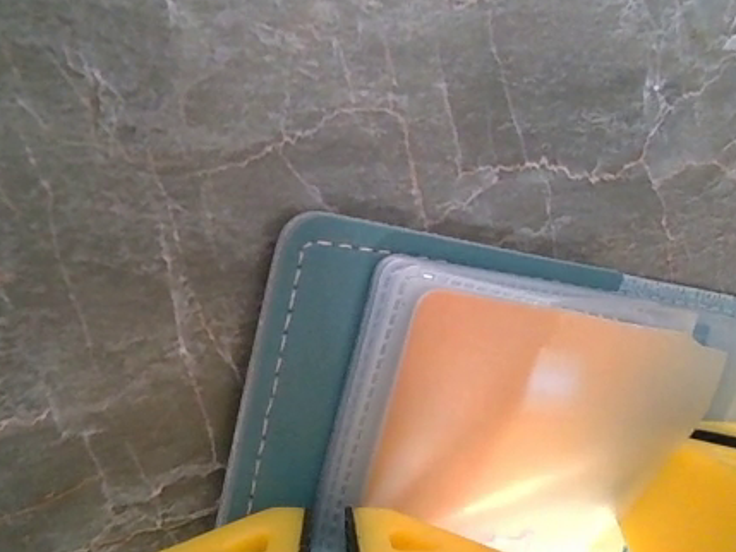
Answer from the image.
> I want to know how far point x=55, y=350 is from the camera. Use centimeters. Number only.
7.9
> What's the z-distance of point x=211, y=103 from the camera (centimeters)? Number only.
7.9
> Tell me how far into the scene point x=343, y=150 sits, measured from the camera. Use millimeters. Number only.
88
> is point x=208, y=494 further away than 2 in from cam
Yes
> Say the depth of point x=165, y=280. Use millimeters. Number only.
82
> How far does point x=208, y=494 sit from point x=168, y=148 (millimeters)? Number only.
48
